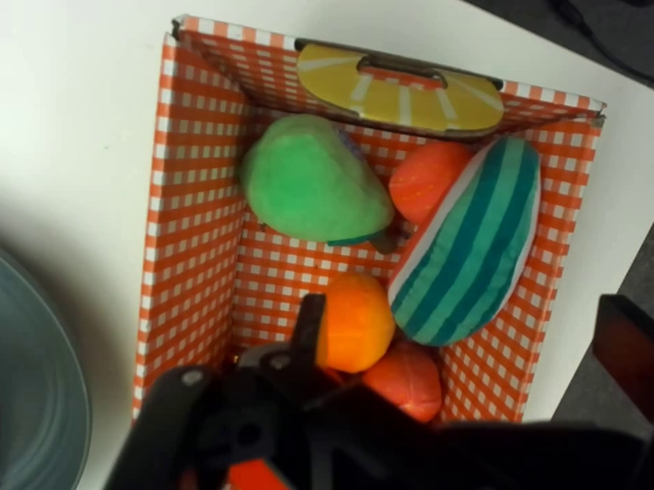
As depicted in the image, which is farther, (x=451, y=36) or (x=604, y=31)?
(x=604, y=31)

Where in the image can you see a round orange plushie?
(357, 322)

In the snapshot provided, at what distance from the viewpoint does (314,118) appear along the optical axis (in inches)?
9.99

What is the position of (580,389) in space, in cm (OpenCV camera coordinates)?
(62.8, 36.0, 119.8)

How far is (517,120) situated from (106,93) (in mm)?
227

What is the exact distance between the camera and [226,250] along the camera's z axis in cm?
29.0

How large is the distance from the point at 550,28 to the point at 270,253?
0.92 metres

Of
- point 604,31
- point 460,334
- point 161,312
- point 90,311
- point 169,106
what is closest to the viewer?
point 169,106

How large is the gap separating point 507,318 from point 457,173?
0.08 metres

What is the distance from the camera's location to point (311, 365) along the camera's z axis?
0.378ft

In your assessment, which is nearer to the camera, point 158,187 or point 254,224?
point 158,187

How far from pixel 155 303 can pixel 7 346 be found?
6.43 inches

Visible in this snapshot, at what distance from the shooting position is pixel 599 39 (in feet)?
3.20

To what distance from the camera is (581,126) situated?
20.9cm

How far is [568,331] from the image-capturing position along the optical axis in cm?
33.2

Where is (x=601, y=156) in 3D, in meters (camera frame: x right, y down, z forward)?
(0.173, -0.056, 0.304)

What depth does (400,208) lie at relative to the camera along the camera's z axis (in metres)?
0.27

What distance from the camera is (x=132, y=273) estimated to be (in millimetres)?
325
